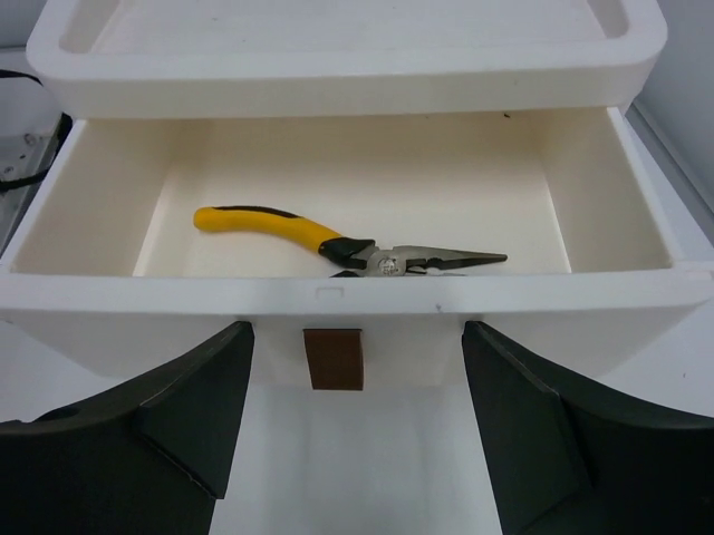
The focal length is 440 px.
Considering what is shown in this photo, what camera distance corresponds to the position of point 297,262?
23.2 centimetres

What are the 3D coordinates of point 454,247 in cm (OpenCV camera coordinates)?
(4.7, -1.3, 23.1)

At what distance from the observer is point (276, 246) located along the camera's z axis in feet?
0.781

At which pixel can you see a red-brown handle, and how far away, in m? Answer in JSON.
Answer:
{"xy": [334, 358], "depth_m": 0.162}

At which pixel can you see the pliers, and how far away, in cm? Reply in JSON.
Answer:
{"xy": [335, 245], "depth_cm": 21.9}

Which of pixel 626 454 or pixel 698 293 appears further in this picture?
pixel 698 293

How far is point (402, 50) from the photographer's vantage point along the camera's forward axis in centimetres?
18.0

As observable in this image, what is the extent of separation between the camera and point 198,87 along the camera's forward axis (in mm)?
180

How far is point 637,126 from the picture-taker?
1.757 ft

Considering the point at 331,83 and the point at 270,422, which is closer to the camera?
the point at 331,83

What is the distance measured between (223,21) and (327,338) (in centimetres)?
16.9

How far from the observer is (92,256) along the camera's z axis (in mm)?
197

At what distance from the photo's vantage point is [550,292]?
0.481 ft

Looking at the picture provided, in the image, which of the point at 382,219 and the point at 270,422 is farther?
the point at 270,422

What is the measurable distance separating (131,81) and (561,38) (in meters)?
0.191

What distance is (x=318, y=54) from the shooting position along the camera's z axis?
18.1cm

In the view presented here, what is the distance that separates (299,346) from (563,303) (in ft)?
0.311

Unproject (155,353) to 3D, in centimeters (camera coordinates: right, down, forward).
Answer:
(-8.6, 3.3, 17.8)

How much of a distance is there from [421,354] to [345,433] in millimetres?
185
